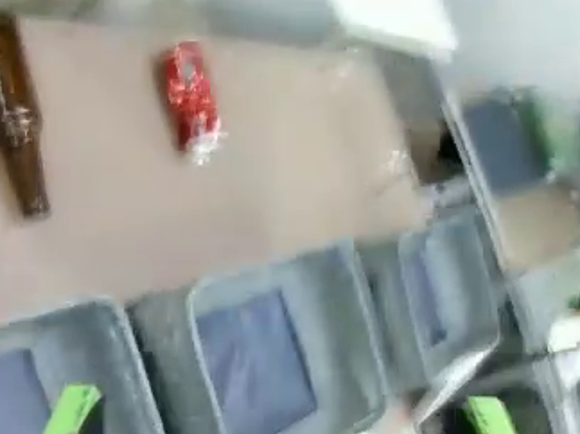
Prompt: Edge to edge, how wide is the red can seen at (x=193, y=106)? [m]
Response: Approximately 0.053 m.

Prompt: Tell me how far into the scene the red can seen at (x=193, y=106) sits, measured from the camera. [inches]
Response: Roughly 29.1 in.

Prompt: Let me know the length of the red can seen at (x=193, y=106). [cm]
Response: It measures roughly 14.3 cm.

